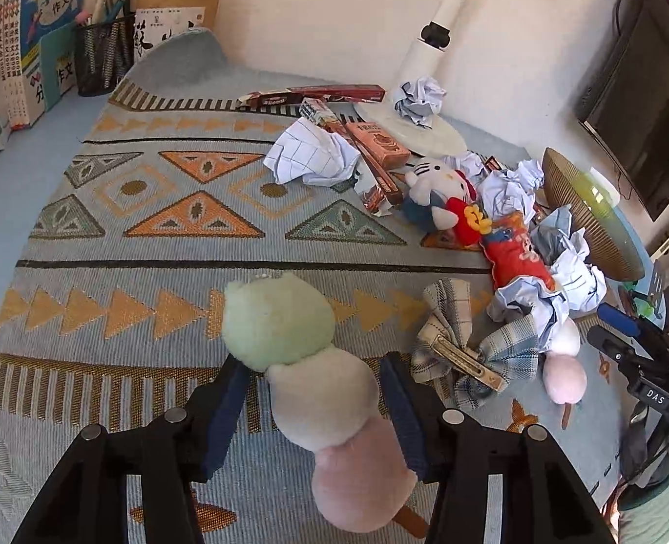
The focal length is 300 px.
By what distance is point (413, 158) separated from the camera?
11.81 inches

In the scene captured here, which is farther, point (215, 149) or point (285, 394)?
point (215, 149)

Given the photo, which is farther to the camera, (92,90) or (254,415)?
(92,90)

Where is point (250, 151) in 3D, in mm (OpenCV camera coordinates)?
(-66, -97, 221)

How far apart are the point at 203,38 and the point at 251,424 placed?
1.133 ft

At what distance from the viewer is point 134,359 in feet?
0.363

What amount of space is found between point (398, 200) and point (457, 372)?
12.6cm

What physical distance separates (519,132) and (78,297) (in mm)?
702

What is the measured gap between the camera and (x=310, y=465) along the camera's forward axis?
0.365 ft

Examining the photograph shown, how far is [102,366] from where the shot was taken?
4.00 inches

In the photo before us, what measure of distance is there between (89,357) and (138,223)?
86mm

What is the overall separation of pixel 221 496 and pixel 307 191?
195mm

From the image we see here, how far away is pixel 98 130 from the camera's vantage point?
0.604 ft

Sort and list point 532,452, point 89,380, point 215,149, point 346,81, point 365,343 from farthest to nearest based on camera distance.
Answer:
point 346,81
point 215,149
point 365,343
point 89,380
point 532,452

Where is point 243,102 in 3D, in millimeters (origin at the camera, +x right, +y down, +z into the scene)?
(-86, -167, 252)

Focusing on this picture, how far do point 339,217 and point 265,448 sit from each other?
15.2 cm

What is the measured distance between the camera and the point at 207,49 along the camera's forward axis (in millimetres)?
241

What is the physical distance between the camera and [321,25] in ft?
0.975

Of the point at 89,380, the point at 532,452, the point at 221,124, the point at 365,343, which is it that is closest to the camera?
the point at 532,452

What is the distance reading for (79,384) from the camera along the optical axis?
0.302ft

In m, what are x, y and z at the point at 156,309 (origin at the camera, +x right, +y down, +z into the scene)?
(-0.087, 0.018, 0.128)

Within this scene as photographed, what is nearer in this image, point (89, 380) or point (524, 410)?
point (89, 380)

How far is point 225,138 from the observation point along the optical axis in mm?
224
